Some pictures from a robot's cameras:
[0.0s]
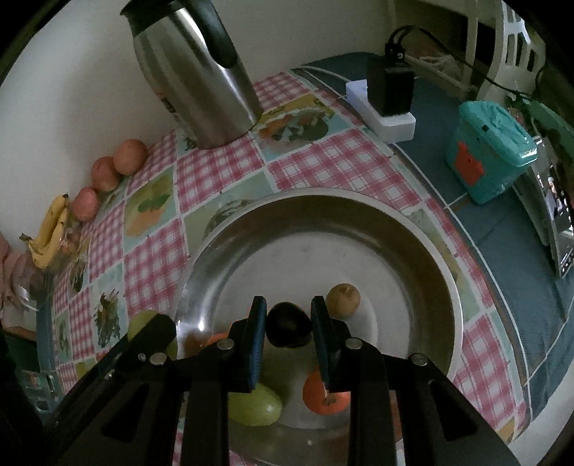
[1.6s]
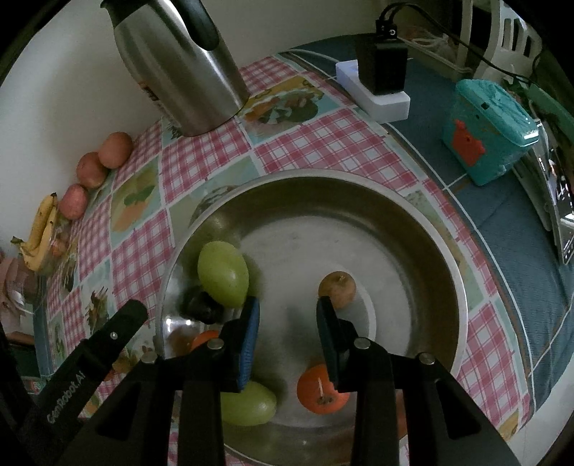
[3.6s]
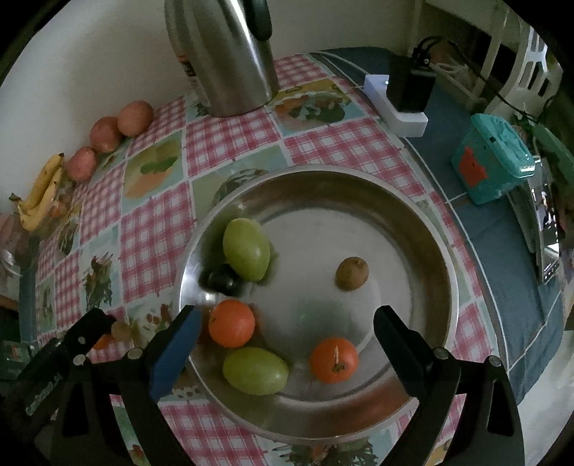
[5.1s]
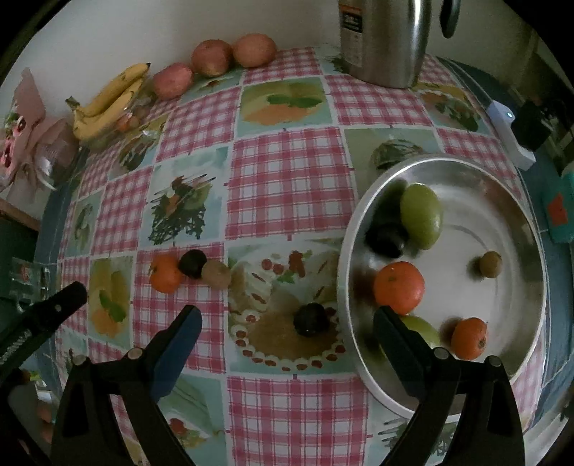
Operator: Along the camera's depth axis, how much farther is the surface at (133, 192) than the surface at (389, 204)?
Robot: Approximately 79 millimetres
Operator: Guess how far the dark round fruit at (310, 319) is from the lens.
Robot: Approximately 153 millimetres
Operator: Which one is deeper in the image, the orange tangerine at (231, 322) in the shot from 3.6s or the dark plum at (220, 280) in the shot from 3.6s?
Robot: The dark plum
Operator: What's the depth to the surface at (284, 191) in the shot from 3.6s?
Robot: Approximately 196 millimetres
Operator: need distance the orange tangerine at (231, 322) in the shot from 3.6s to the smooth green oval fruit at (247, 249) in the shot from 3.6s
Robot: Approximately 57 millimetres
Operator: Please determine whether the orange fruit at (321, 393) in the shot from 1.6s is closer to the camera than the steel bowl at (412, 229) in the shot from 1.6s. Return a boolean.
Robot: True
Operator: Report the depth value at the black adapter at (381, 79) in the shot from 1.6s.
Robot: Approximately 155 millimetres
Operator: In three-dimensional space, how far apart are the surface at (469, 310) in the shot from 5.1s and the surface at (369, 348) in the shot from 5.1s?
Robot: Approximately 108 millimetres
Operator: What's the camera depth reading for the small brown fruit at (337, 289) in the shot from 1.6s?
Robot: Approximately 137 millimetres
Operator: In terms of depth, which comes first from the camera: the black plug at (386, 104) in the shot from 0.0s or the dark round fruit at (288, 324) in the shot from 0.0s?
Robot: The dark round fruit
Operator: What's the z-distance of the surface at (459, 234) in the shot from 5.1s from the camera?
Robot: Approximately 162 millimetres
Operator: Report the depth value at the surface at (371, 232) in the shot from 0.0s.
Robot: Approximately 171 millimetres
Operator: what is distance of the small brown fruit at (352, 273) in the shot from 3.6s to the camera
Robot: Approximately 160 millimetres
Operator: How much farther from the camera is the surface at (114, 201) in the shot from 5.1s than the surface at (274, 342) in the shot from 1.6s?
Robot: 94 millimetres
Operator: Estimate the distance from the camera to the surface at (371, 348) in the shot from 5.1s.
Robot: Approximately 141 millimetres
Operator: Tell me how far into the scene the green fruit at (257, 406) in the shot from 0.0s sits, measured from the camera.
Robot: Approximately 127 millimetres
